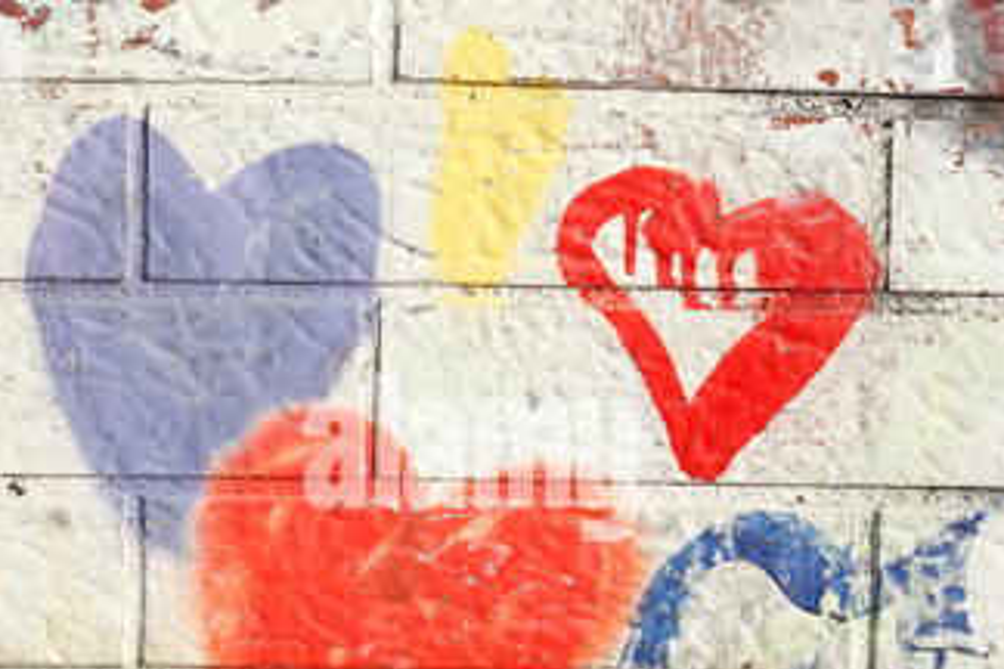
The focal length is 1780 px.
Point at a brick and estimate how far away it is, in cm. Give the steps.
Location: (534, 218)
Opposite edges: (156, 187), (881, 168)
Apparent size = √((881 - 156)² + (187 - 168)²) = 725 px
Actual size ≈ 24.7 cm
Distance from the camera = focal length · actual size / apparent size = 1780 · 24.7 / 725 = 60.6 cm
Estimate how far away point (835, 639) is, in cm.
61.8
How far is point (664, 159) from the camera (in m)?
0.608
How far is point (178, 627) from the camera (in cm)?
61.7
